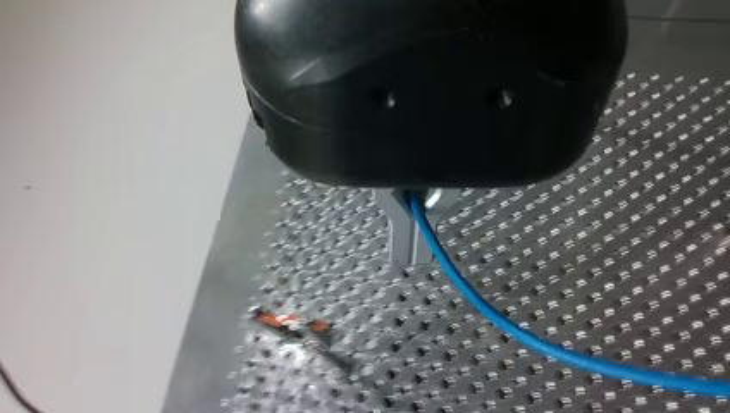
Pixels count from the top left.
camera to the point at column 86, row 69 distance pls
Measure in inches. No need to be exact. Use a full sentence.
From the viewpoint of this photo, the point at column 86, row 69 is 23 in away.

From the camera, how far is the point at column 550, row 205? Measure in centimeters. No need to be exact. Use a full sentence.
In camera coordinates, the point at column 550, row 205 has a depth of 43 cm.

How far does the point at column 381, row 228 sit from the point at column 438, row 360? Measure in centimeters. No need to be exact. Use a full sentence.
The point at column 438, row 360 and the point at column 381, row 228 sit about 12 cm from each other.

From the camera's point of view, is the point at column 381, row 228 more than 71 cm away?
no

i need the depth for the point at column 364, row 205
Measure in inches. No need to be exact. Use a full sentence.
From the lens, the point at column 364, row 205 is about 18 in away.

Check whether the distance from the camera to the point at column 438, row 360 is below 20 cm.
no

